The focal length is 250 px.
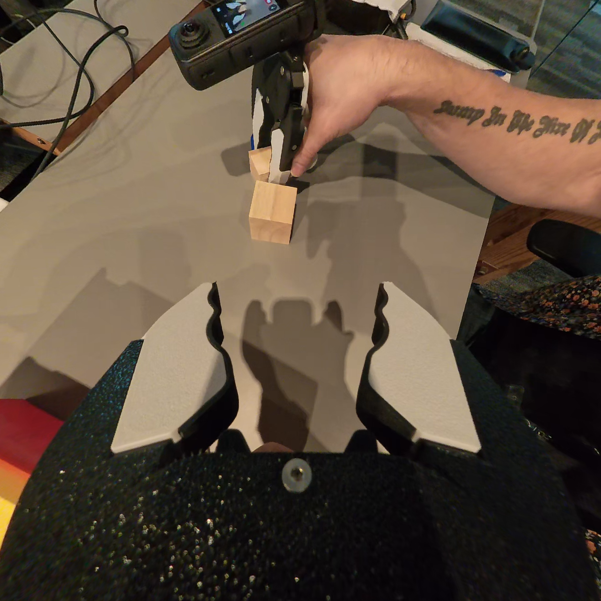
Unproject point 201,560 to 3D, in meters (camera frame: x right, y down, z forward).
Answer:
(-0.015, 0.040, 0.039)

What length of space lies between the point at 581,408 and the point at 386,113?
0.485m

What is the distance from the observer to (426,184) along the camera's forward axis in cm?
39.4

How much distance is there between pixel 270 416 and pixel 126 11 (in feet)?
2.225

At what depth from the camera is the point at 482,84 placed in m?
0.227

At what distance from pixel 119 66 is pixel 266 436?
0.574m

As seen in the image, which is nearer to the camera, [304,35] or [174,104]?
[304,35]

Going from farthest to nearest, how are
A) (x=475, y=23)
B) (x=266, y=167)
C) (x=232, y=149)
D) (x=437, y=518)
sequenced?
(x=475, y=23)
(x=232, y=149)
(x=266, y=167)
(x=437, y=518)

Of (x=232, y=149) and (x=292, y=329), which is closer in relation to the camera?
(x=292, y=329)

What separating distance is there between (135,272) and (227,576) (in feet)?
1.107

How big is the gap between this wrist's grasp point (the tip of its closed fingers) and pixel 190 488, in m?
0.108

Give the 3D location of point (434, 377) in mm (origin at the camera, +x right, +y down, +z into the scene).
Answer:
(39, 22, 73)

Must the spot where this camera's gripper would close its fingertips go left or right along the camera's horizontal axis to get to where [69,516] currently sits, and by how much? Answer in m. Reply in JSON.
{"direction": "left", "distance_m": 0.041}

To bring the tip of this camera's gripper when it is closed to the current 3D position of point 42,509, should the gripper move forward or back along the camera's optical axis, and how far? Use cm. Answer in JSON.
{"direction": "back", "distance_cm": 9.6}

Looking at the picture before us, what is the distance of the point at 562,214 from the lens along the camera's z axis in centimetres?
75.7

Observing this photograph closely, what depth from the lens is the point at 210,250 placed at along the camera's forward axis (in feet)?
1.067

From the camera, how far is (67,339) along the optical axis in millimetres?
278

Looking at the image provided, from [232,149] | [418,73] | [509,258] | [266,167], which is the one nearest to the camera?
[418,73]

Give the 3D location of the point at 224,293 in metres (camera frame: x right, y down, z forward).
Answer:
(-0.094, -0.009, 0.312)

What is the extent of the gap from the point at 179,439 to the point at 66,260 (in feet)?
1.169

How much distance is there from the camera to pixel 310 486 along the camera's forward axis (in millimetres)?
47

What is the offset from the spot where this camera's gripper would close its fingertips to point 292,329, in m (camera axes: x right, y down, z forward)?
(-0.008, 0.046, 0.166)

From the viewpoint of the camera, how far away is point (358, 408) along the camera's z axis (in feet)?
0.252

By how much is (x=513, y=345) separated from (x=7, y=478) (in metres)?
0.547

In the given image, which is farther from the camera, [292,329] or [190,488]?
[292,329]

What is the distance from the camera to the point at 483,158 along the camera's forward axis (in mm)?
261

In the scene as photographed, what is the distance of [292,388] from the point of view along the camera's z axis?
29.1cm
